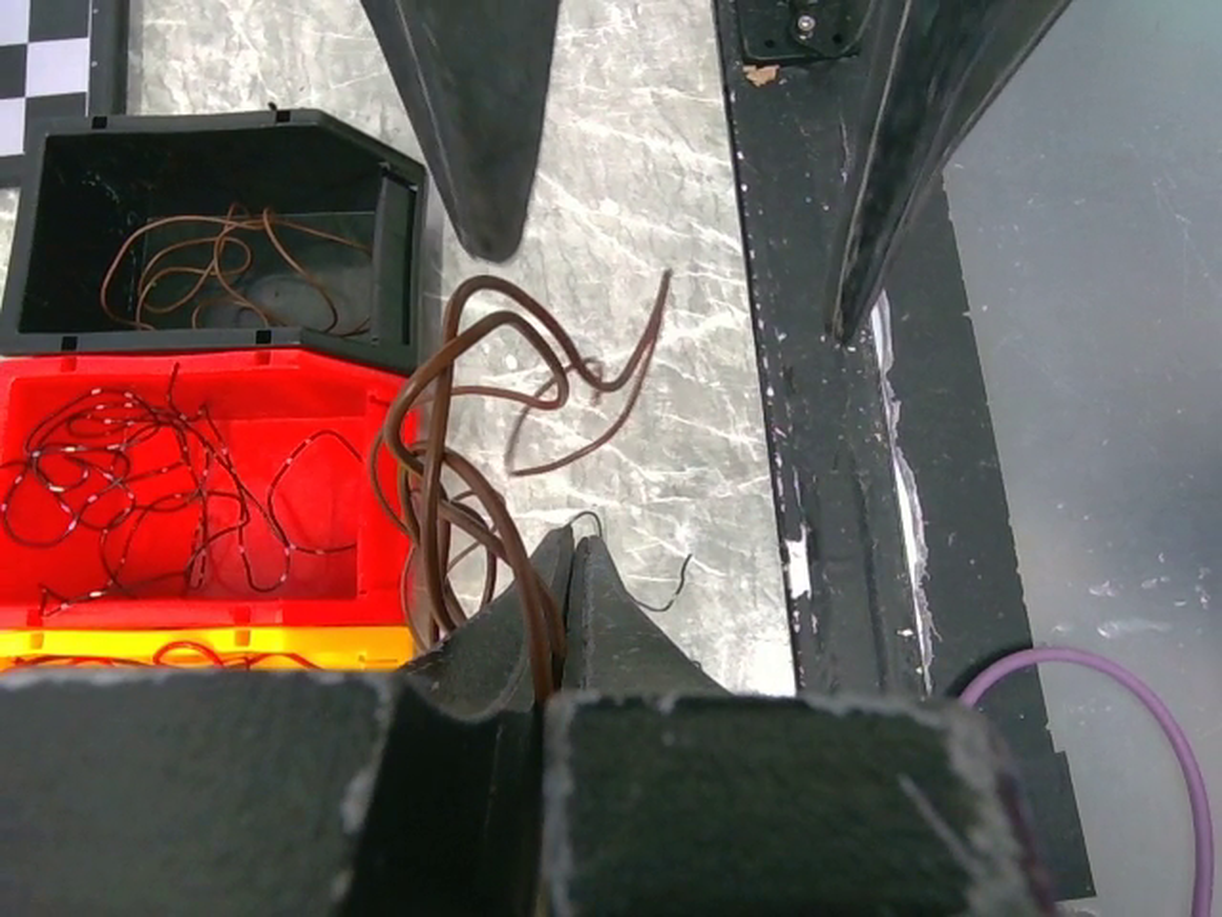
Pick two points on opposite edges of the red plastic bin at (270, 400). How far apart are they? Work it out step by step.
Actual size ≈ 11.9 cm
Edges: (200, 355), (204, 626)
Apparent size = √((204 − 200)² + (626 − 355)²) = 271 px
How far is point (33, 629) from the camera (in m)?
0.310
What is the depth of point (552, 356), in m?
0.409
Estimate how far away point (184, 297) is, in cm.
41.8
